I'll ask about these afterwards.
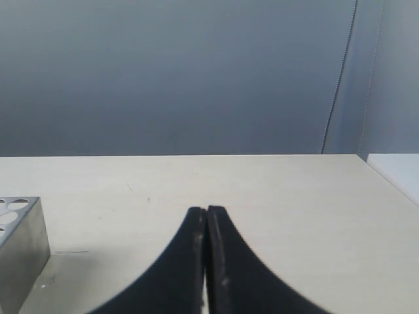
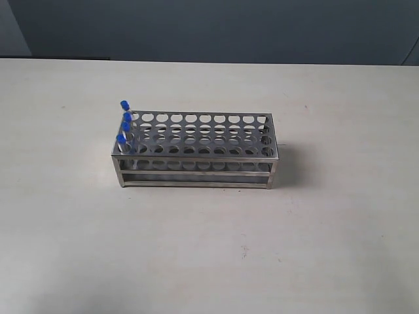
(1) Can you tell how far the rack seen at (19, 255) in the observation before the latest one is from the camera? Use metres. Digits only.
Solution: 0.337
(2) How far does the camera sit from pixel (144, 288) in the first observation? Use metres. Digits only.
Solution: 0.067
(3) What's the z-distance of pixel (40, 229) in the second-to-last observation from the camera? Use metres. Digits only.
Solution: 0.385
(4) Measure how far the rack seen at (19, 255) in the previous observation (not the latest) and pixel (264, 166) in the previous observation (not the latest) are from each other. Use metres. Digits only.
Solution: 0.449
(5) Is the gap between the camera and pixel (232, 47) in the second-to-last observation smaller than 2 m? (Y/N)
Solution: Y
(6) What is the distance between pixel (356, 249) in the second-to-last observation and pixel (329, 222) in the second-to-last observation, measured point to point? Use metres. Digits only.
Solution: 0.060
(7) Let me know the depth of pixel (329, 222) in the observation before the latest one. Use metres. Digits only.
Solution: 0.485
